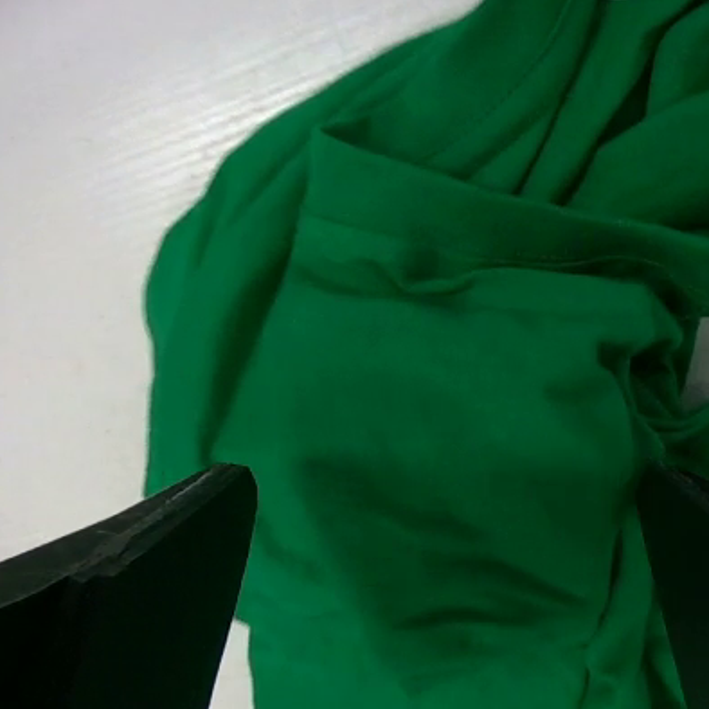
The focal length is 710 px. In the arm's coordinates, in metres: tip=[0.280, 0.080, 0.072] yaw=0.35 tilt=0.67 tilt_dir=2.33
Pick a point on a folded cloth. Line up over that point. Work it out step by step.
Folded cloth: pixel (470, 367)
Where the gripper would land: (467, 454)
Offset right in the picture: about 0.000 m
Offset up in the picture: about 0.020 m
Picture right, in the arm's axes = (cos(yaw), sin(yaw)) = (cos(0.35), sin(0.35)) = (0.939, 0.343)
Picture up, in the arm's axes = (-sin(yaw), cos(yaw)) = (-0.343, 0.939)
Move = offset right * picture right + offset up * picture up = 0.000 * (0.939, 0.343) + 0.020 * (-0.343, 0.939) = (-0.007, 0.019) m
New position = tip + move = (0.280, 0.080) + (-0.007, 0.019) = (0.273, 0.099) m
Length of the move = sqrt((-0.007)^2 + 0.019^2) = 0.02025 m
Lined up before moving (within 0.02 m)? 0.02025 >= 0.02, so no
